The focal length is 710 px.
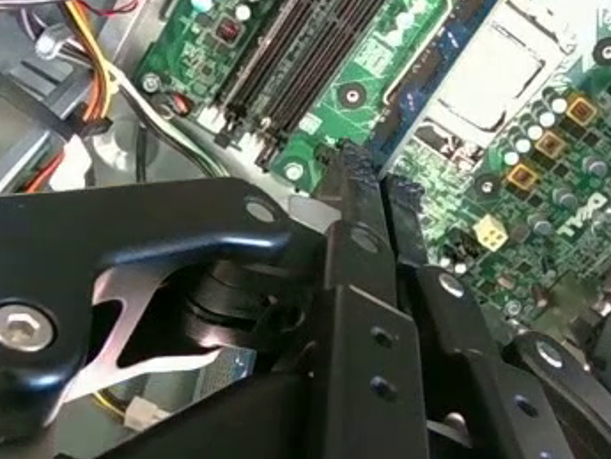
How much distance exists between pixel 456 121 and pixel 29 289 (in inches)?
9.58

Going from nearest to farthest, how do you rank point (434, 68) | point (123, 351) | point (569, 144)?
point (123, 351) → point (434, 68) → point (569, 144)

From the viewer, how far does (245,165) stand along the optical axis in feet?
1.06

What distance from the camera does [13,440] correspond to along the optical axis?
7.2cm

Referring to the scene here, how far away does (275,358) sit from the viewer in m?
0.11

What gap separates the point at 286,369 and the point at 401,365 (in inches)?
0.68

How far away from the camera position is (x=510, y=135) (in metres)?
0.30

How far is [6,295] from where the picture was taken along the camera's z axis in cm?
7.6

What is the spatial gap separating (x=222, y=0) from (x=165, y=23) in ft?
0.09

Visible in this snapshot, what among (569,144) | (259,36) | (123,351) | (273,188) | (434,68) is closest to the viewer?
(123,351)

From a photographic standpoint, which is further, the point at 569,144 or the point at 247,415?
the point at 569,144

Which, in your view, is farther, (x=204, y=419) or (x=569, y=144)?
(x=569, y=144)

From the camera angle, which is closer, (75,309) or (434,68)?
(75,309)

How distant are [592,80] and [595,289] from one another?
10.7cm

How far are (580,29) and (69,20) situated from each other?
19.8cm

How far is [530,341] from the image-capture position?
0.12 m

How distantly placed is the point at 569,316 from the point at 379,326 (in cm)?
25.8

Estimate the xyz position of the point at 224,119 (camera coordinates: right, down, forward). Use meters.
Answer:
(-0.033, -0.045, 0.290)

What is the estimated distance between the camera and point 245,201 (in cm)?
11.6

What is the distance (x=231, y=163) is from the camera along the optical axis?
1.062 feet

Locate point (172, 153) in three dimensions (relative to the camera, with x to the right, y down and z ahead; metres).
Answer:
(-0.060, -0.034, 0.321)

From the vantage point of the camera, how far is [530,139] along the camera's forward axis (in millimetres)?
304

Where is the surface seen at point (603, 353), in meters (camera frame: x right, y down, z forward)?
(0.121, 0.050, 0.282)
